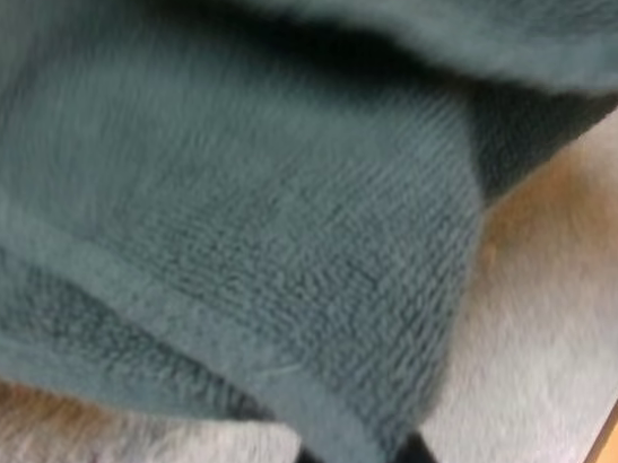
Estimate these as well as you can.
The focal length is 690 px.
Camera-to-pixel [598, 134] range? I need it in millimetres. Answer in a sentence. The distance from the camera to pixel [598, 134] comes out to 301 mm.
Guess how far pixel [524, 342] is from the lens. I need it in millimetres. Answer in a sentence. The depth of pixel [524, 342] is 254 mm.
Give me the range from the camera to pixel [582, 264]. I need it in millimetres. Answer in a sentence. The depth at pixel [582, 264] is 283 mm.
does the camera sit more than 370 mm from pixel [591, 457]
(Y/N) N
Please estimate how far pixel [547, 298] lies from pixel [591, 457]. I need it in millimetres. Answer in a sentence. The distance of pixel [547, 298] from pixel [591, 457] is about 68 mm.
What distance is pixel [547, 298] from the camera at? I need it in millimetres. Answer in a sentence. Pixel [547, 298] sits 265 mm from the camera.
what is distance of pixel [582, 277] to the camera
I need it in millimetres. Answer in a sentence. The distance from the camera to pixel [582, 277] is 282 mm.
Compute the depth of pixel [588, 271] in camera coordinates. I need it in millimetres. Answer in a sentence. Along the camera's viewing axis, pixel [588, 271] is 285 mm out.
